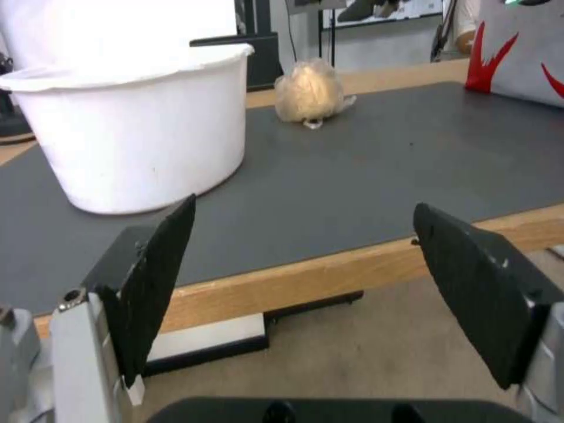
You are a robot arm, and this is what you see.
Operator: How much distance lies between pixel (124,266) and pixel (506,331), point to point? (Unit: millimetres) Just the number.
Robot: 112
Operator: How much distance lies between pixel (295,336) and pixel (231,24), point to point? (Unit: millimetres) Just the number.
Robot: 894
Operator: How much distance lies between pixel (136,353) and pixel (308,339), point to point? (Unit: millimetres) Just the number.
Robot: 1151
Operator: Tell me the distance from the viewpoint to pixel (246,339). (Unit: millimetres) Just the number.
Robot: 1151
Operator: Tell me the distance between the camera and pixel (136,353). (Unit: millimetres) Just the number.
Robot: 87
Operator: I'm checking: pixel (506,331) further than 40 millimeters from the camera? (Y/N)
Robot: Y
Operator: Depth reading at pixel (124,266)? (Unit: millimetres) Just the number.
Robot: 86
